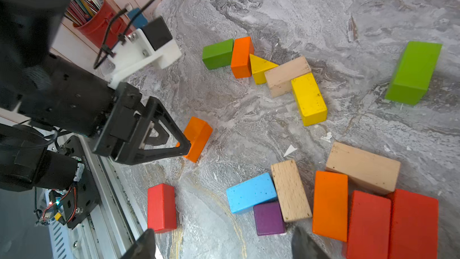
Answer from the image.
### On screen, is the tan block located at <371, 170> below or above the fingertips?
Above

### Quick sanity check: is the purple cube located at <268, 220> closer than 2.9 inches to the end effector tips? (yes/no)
No

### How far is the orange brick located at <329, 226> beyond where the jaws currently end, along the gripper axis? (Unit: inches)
About 2.6 inches

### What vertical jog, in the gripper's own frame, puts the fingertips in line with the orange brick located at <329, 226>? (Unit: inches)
Down by 2.9 inches

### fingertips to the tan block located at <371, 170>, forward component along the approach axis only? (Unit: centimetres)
About 9.3 centimetres

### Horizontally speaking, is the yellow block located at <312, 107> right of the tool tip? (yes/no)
Yes

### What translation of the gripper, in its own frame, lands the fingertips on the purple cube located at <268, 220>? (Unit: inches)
Right by 1.8 inches; down by 3.4 inches; forward by 3.3 inches

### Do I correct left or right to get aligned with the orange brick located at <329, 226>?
Right

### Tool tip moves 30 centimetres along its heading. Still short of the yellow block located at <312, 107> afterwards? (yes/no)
No

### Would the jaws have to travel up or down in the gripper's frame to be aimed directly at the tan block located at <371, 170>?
Down

